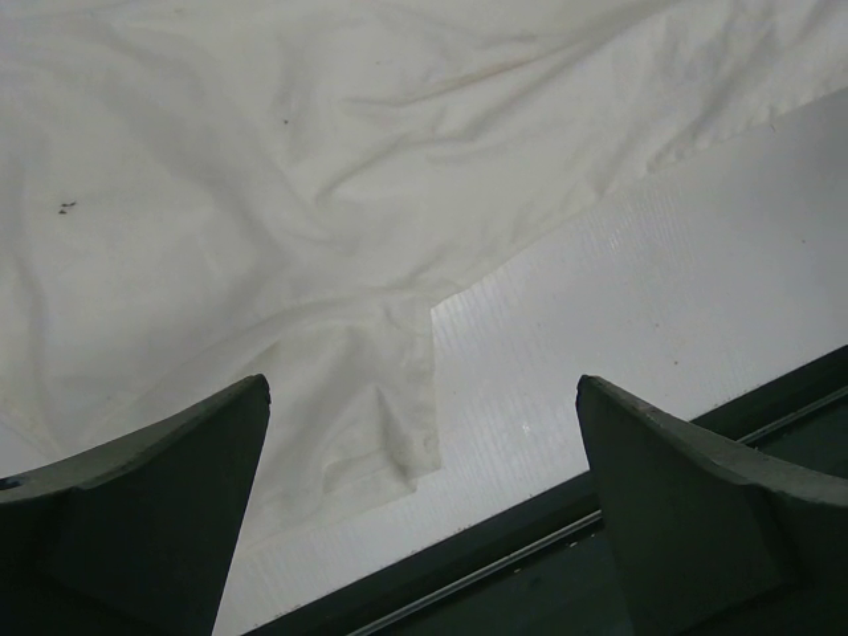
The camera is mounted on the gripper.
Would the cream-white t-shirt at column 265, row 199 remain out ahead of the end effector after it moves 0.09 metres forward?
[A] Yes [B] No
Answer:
A
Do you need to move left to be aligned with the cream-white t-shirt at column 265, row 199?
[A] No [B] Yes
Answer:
B
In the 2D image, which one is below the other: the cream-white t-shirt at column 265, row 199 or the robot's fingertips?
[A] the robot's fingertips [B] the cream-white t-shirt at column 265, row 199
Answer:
A
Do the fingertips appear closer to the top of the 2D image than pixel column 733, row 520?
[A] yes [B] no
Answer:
A
